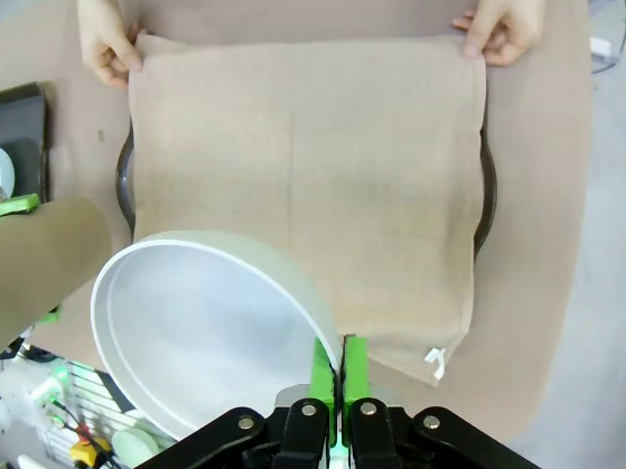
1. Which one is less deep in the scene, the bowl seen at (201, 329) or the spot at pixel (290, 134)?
The bowl seen at (201, 329).
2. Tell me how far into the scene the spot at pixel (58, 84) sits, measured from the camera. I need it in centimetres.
~48.8 cm.
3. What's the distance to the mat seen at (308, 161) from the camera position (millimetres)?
~420 mm.
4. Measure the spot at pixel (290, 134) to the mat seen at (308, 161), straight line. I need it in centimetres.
~3.5 cm.
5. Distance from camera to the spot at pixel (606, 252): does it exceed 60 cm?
Yes.
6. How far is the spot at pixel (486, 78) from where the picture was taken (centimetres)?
~36.9 cm.
